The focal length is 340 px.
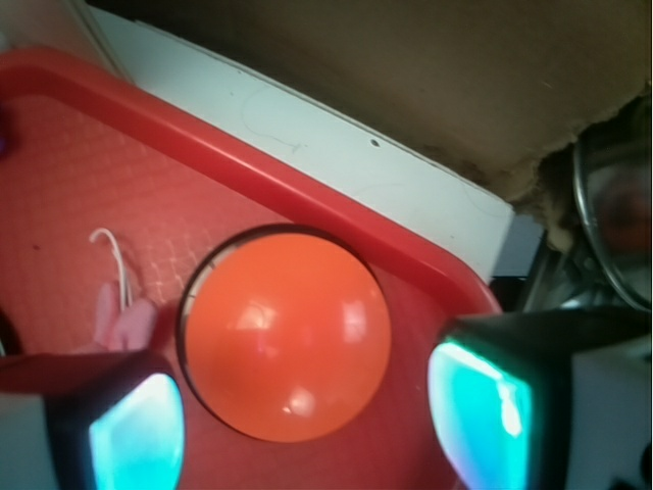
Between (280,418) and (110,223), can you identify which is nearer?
(280,418)

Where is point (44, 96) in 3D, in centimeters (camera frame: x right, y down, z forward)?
(-12.8, -7.4, 15.0)

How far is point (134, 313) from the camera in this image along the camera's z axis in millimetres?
123

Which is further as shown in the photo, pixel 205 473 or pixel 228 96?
pixel 228 96

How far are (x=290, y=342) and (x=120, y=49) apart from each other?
0.171 metres

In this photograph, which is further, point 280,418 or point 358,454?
point 358,454

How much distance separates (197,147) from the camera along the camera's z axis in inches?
5.62

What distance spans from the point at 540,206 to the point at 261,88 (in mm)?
156

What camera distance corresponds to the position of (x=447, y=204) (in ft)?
0.569

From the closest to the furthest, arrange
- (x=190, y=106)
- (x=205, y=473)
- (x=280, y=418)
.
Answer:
(x=280, y=418) < (x=205, y=473) < (x=190, y=106)

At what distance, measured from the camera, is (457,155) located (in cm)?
18.1

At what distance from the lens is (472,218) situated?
174 mm

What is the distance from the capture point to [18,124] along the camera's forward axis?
147 mm

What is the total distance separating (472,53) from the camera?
0.127 metres

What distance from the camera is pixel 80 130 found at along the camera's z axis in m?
0.150

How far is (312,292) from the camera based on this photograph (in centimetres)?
12.0

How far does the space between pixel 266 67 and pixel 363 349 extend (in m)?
0.150

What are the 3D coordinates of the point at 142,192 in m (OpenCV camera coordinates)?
(-0.076, -0.026, 0.151)

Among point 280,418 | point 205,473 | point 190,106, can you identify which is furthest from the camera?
point 190,106

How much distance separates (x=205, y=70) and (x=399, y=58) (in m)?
0.096

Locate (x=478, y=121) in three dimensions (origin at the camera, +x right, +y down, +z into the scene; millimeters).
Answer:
(80, -61, 156)

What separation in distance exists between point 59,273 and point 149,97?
86 mm

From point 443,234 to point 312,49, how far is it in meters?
0.113
